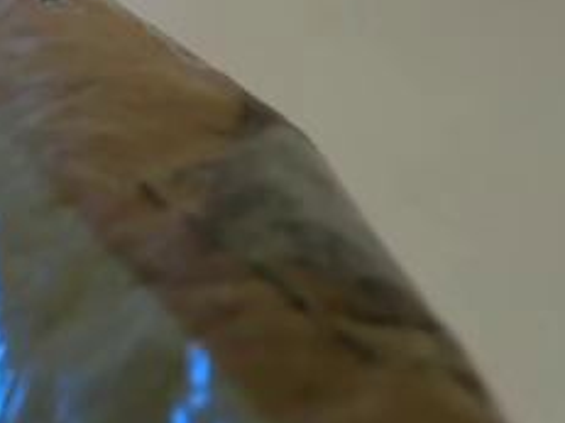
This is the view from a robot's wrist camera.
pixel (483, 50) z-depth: 22.3 cm.
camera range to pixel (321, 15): 21.5 cm.
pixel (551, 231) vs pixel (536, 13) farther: Pixel (551, 231).
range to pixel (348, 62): 22.6 cm.
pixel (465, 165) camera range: 25.3 cm.
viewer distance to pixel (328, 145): 24.2 cm.
